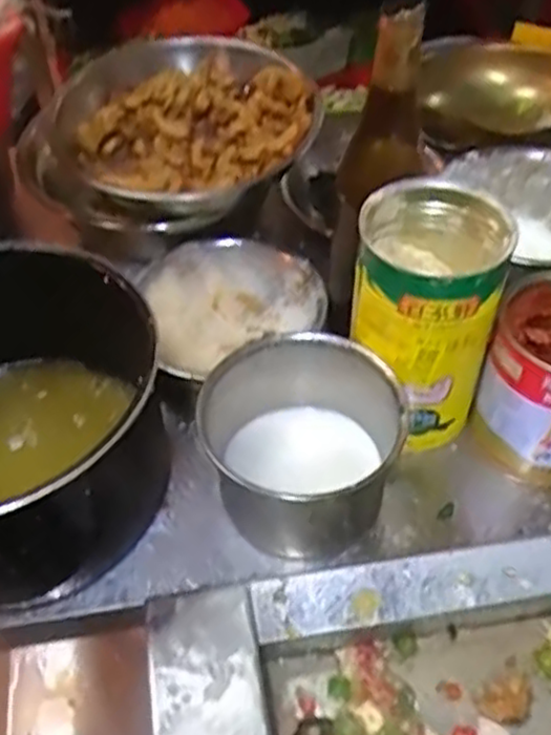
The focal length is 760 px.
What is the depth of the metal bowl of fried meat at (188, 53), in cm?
72.5
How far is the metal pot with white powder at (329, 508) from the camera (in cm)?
55.0
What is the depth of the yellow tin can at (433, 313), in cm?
56.5
